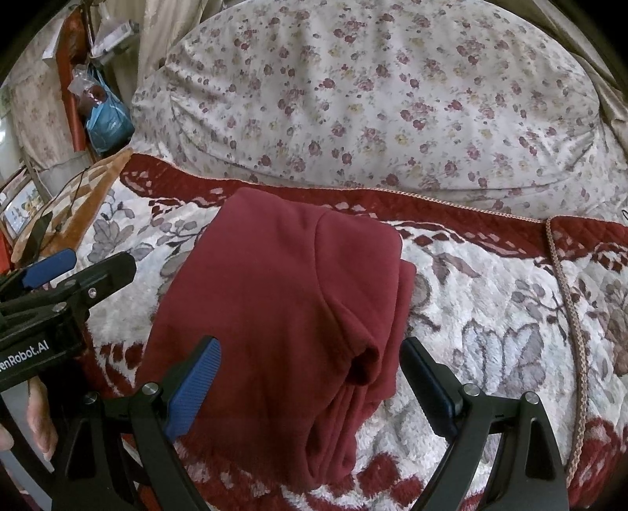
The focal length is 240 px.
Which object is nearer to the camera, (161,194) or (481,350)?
(481,350)

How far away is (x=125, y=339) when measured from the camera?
221 mm

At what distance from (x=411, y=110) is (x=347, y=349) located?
0.444 metres

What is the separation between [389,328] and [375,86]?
1.472 feet

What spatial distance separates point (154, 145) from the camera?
1.860ft

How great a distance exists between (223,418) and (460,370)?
190 millimetres

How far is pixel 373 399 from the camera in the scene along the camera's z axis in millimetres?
145

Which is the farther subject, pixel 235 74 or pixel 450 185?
pixel 235 74

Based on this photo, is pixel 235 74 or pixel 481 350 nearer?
pixel 481 350

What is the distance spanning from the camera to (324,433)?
11.7cm

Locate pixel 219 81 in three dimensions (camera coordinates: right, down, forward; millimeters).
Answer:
(-233, -489, 450)

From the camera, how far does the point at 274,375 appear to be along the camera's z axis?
5.23 inches

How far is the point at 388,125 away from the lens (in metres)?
0.372

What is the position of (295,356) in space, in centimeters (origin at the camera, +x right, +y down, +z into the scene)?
(-0.9, 5.1, 13.9)

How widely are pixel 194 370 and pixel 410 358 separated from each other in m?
0.091

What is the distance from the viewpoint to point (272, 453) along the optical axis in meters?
0.103

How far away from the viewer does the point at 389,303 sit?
0.164 metres

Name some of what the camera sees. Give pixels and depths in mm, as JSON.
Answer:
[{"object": "plush white-and-red floral blanket", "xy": [491, 315], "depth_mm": 203}]
